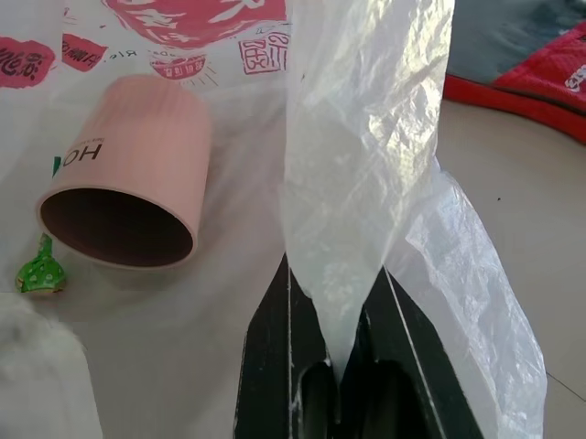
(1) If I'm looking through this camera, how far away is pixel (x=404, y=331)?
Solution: 6.1 centimeters.
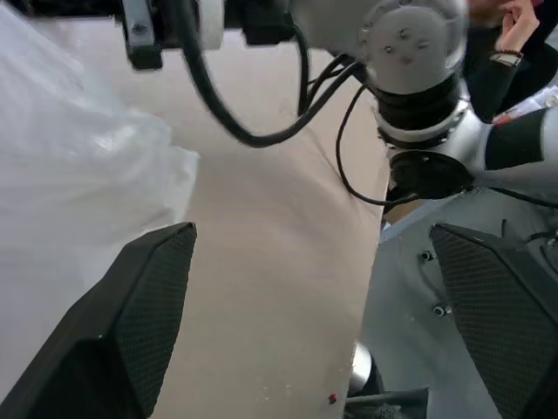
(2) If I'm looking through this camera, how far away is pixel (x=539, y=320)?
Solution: 6.0 centimeters.
